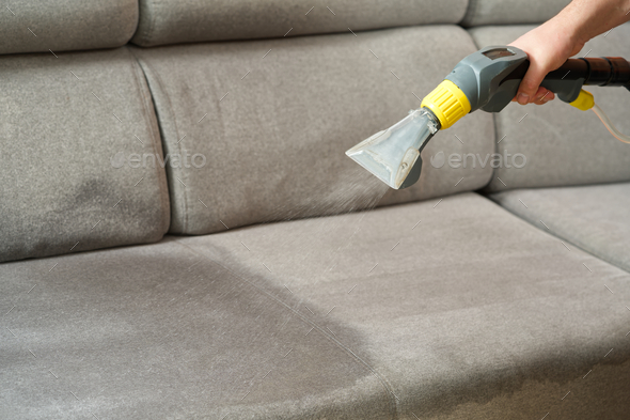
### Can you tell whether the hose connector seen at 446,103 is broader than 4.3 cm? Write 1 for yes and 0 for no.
1

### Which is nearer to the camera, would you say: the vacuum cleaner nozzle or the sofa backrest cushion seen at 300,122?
That would be the vacuum cleaner nozzle.

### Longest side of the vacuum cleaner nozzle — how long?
It comes to about 13 cm.

